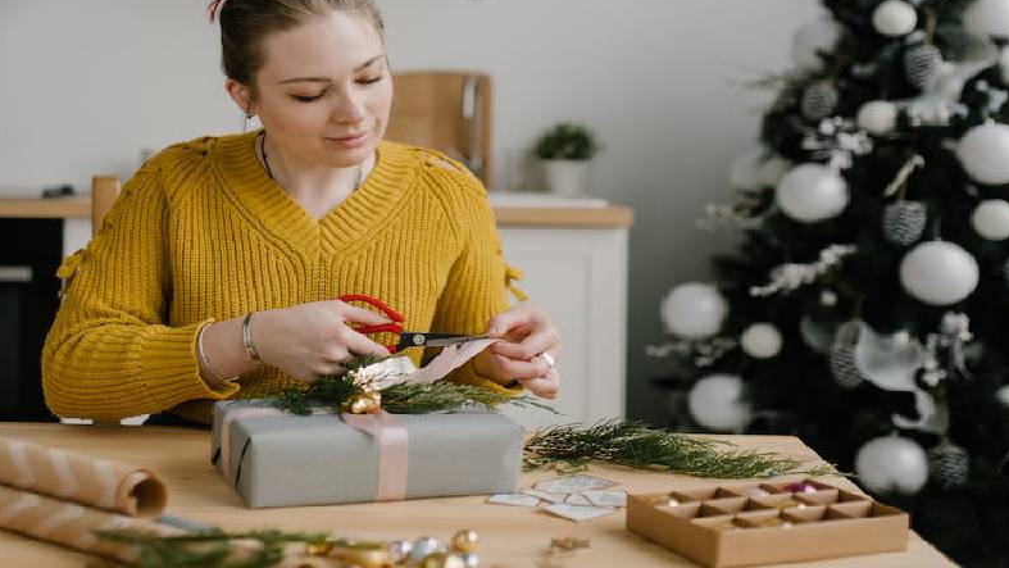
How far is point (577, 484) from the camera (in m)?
1.016
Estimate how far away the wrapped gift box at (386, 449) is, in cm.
95.5
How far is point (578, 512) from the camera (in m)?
0.945
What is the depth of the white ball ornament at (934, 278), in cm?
232.4
